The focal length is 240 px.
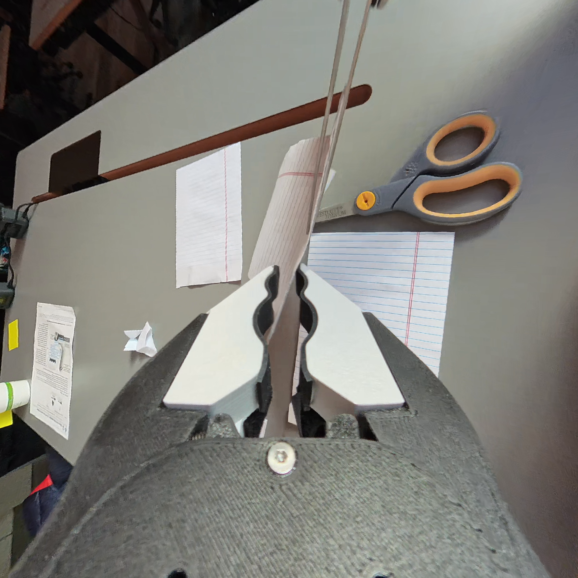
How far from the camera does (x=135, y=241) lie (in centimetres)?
42.2

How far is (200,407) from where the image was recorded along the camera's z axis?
6.4 cm

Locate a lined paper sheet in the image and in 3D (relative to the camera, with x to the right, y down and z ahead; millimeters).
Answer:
(283, 219), at (-4, -52, 180)

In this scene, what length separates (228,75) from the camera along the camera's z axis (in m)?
0.331

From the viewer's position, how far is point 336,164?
0.825 feet

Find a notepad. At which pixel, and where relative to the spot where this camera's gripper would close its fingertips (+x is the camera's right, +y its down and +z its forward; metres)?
(381, 281), offset (0.086, 0.008, 0.071)

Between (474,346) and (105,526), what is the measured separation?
0.754 ft

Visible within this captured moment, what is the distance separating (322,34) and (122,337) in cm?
51.8

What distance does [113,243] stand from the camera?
0.454 meters

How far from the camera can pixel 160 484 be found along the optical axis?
4.7cm

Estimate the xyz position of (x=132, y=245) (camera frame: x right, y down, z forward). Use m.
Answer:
(-0.276, -0.076, 0.426)

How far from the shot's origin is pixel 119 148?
1.506 ft

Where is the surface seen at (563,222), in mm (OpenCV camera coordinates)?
(191, -46, 169)

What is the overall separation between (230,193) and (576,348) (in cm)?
35.4

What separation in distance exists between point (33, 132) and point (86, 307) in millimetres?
3291

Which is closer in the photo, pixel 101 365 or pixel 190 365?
pixel 190 365

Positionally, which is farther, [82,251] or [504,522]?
[82,251]

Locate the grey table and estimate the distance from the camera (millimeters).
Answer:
[500,78], 190 millimeters

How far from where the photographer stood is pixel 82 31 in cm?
151.1
